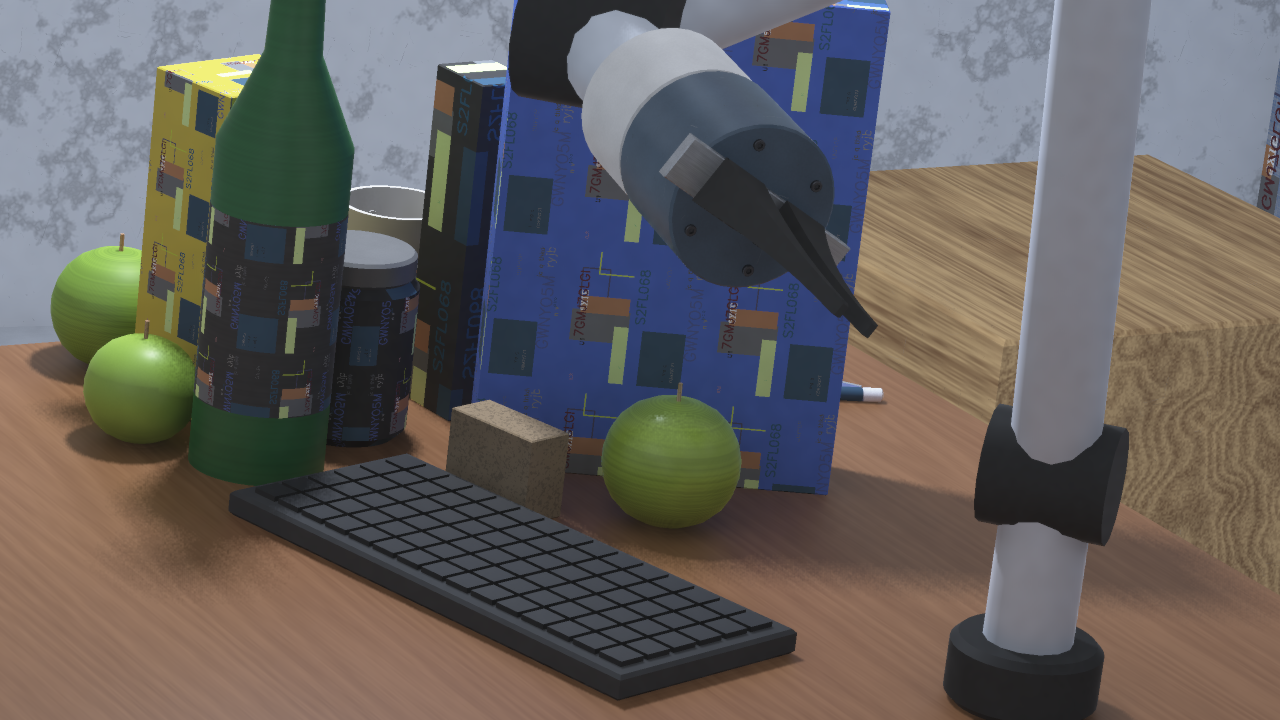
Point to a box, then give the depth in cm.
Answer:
[509,455], 269.2 cm

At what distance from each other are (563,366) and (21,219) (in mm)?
3034

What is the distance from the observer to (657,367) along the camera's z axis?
2.766 m

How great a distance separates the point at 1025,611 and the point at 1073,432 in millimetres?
101

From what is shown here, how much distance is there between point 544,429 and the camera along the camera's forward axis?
269.9 cm

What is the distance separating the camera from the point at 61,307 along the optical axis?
2840 millimetres

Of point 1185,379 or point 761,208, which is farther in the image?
point 1185,379

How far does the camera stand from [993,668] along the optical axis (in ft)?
8.154

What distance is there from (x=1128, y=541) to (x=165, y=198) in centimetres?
57.8

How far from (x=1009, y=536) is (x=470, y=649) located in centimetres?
28.1

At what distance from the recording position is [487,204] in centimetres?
281.2

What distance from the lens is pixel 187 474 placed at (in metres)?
2.713

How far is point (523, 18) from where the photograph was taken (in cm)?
213.5

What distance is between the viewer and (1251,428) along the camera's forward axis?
13.284 ft

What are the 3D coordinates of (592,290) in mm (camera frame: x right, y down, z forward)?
(-27, -39, 2750)

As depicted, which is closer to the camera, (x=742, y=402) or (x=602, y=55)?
(x=602, y=55)

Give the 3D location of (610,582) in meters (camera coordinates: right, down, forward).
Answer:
(-0.015, 0.117, 2.581)
